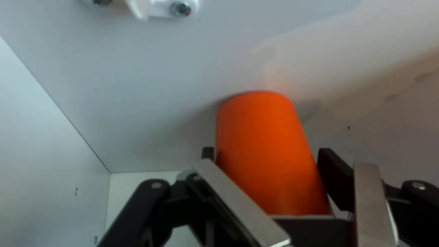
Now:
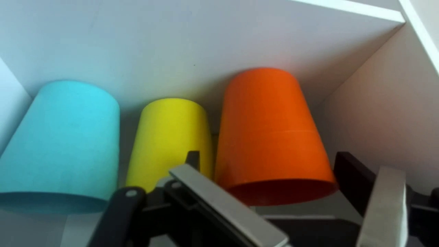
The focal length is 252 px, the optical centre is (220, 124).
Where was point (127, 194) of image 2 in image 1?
on the gripper
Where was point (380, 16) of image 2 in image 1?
out of view
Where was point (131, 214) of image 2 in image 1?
on the gripper
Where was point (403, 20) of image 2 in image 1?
out of view
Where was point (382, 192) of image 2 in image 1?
on the gripper
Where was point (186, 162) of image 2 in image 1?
on the gripper
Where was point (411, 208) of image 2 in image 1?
on the gripper
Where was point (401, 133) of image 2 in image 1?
out of view
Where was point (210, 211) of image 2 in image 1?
on the gripper
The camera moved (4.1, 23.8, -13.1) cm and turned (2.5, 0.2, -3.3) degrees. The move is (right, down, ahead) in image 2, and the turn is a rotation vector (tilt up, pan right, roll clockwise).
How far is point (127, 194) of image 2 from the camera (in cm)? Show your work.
Match in image 1: it moves with the camera, so can't triangulate
Estimated depth ≈ 10.1 cm
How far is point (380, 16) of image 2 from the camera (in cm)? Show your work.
Match in image 1: out of view, so can't triangulate
Estimated depth ≈ 15.1 cm
